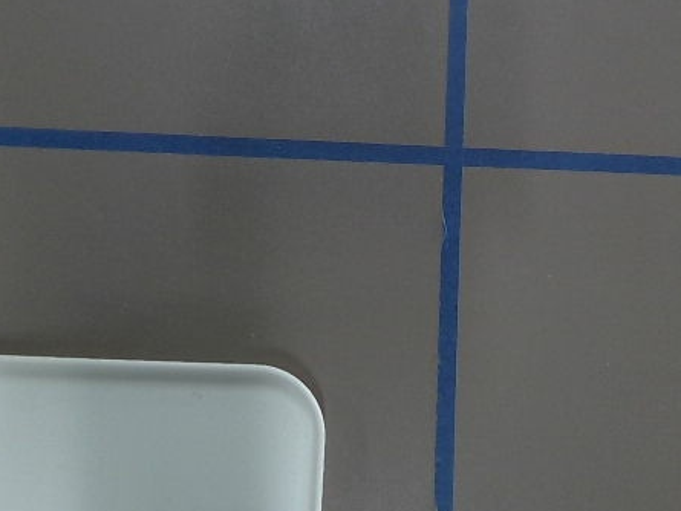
**Question:** How far away from the viewer does point (13, 133) sit?
**Answer:** 37.3 centimeters

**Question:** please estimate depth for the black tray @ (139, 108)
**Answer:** I can't tell, because I don't see any black tray.

**Question:** At which pixel can you see the tray, and how far away, in centimeters?
**Answer:** (86, 496), 36.2 centimeters

